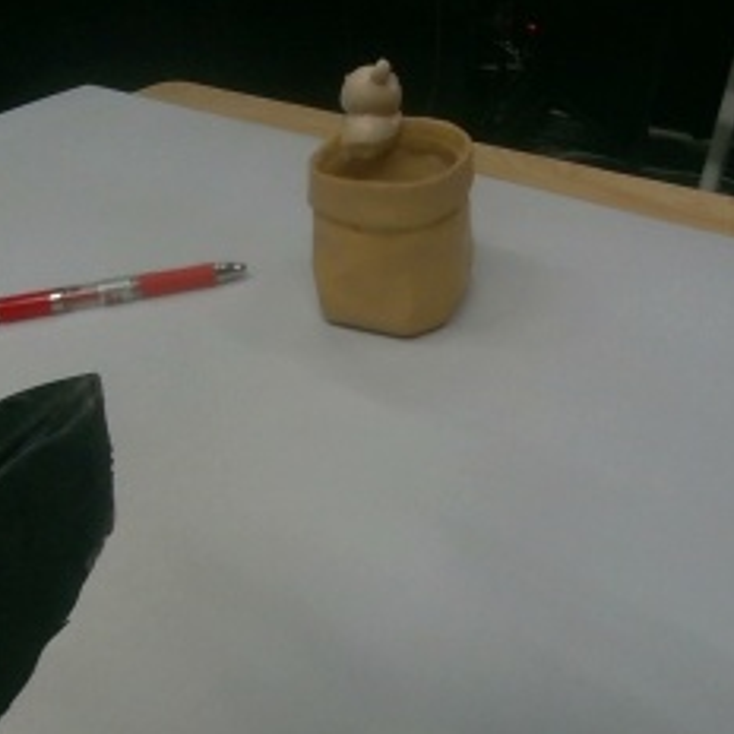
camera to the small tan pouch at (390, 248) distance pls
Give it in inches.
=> 11.2 inches.
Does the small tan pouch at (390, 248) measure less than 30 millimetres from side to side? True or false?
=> False.
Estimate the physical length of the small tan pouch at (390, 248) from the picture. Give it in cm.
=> 11.9 centimetres.
